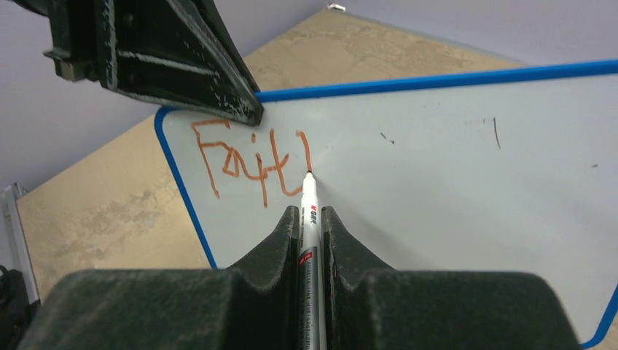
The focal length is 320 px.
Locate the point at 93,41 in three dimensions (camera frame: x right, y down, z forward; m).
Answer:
(-0.118, -0.073, 0.166)

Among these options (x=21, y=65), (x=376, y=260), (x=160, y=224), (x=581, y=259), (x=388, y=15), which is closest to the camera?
(x=376, y=260)

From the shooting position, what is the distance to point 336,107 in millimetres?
181

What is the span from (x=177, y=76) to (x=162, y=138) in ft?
0.18

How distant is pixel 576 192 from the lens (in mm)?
174

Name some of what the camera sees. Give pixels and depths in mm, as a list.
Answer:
- marker [309, 190]: 170 mm
- whiteboard [452, 203]: 198 mm

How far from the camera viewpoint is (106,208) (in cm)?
45.7

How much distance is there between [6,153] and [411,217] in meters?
0.63

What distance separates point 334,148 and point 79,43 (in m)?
0.14

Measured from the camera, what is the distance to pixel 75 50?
0.518 ft

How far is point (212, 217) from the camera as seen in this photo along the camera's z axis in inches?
9.48

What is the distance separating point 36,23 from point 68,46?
1.408 ft

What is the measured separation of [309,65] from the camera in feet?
1.94

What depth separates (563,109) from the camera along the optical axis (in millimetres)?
155

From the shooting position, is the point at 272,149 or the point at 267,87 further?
the point at 267,87

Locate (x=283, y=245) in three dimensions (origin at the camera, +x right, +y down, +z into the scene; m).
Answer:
(-0.010, 0.022, 0.106)

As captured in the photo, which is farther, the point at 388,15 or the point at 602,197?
the point at 388,15

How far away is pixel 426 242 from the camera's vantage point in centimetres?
21.9
